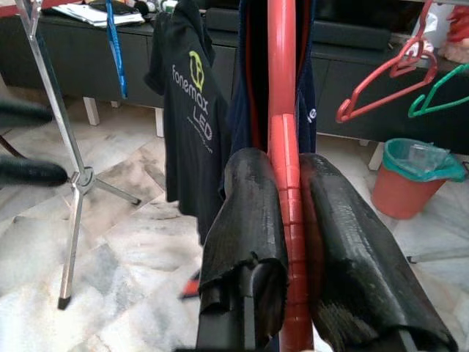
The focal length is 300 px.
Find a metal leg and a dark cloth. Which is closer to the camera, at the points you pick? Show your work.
Metal leg: pixel (67, 275), depth ≈ 84.0 cm
Dark cloth: pixel (198, 137), depth ≈ 56.5 cm
Compare the depths: 56.5 < 84.0
Closer: dark cloth
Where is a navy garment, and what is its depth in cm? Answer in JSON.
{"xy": [248, 114], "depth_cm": 12.1}
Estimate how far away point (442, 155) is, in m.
1.016
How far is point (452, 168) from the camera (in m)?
1.027
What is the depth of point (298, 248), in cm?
7.2
